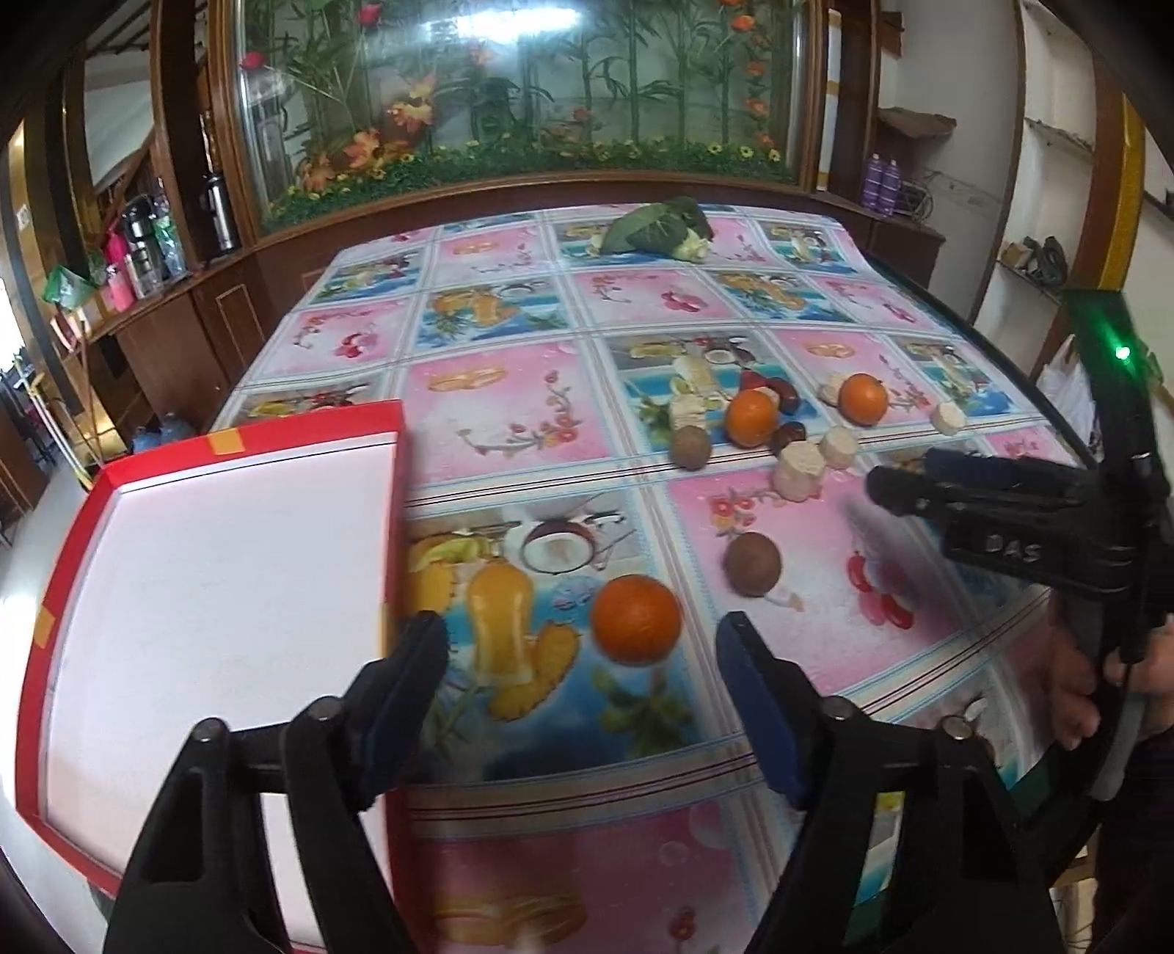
> Considering only width, is the orange seen at (635, 619) narrow enough to pass between fingers opened to 5cm? Return a boolean.
true
> Which way must the red box seen at (221, 609) move to reach the orange seen at (635, 619), left or right?
right
